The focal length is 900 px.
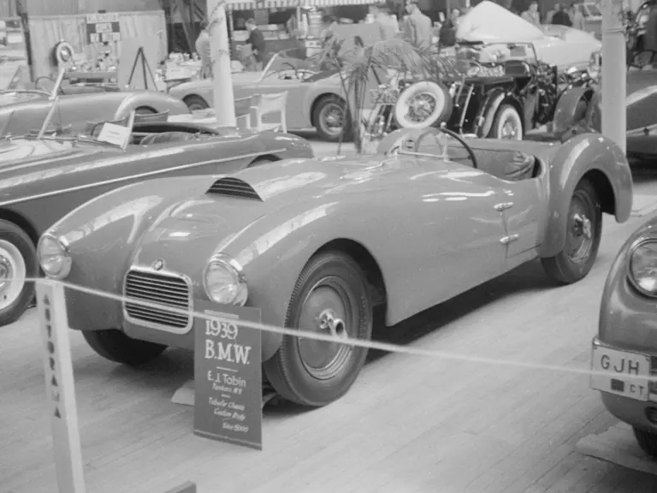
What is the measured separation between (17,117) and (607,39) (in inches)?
224

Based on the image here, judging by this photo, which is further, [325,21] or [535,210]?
[325,21]

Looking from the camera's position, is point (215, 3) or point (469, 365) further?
point (215, 3)

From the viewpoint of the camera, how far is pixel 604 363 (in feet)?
9.31

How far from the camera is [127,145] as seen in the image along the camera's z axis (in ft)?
20.7

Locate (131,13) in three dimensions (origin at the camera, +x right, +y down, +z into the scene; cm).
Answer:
(-468, -553, 2125)

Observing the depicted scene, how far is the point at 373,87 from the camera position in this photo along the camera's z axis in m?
13.3

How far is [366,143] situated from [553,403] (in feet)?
23.3

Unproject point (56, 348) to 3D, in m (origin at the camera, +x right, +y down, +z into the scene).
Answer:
(-0.82, 0.31, 2.69)

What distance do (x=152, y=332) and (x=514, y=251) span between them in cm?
210

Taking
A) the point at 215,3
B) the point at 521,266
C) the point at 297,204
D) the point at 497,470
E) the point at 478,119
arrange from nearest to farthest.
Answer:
the point at 497,470
the point at 297,204
the point at 521,266
the point at 215,3
the point at 478,119

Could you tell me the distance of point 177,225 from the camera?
13.0 ft

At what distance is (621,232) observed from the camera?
6910 mm

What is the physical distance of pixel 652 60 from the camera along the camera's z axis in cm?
982

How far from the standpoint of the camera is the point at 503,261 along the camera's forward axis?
4.83m

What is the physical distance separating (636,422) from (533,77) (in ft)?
29.6

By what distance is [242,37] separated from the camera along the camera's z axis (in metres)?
20.0

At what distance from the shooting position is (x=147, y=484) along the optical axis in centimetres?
327

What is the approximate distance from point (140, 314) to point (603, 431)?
1.95 m

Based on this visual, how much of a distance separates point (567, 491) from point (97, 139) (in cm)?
441

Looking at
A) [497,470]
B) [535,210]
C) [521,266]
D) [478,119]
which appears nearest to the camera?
[497,470]

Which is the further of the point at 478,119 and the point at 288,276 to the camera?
the point at 478,119

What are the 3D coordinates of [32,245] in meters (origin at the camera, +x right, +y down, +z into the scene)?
(-1.86, -0.01, 5.64)
